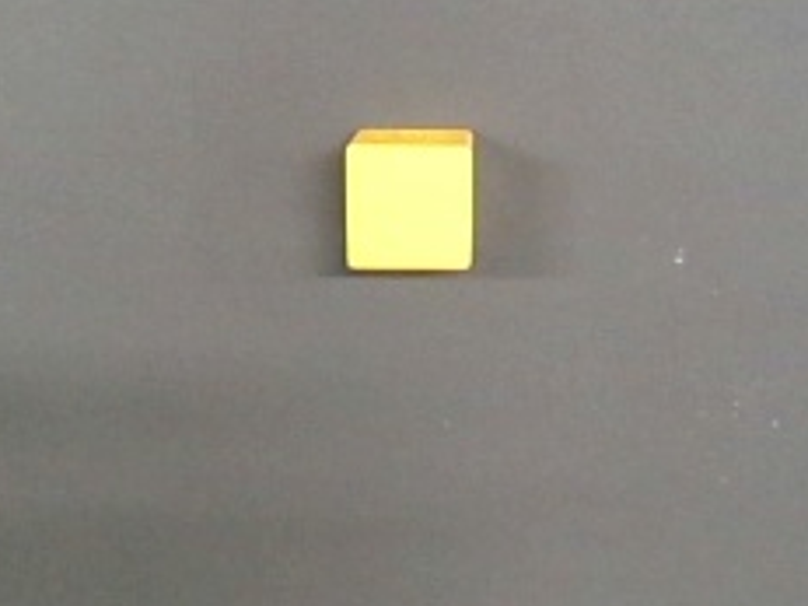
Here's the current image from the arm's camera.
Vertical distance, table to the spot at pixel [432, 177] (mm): 47
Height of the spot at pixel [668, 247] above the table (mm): 0
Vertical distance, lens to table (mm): 577
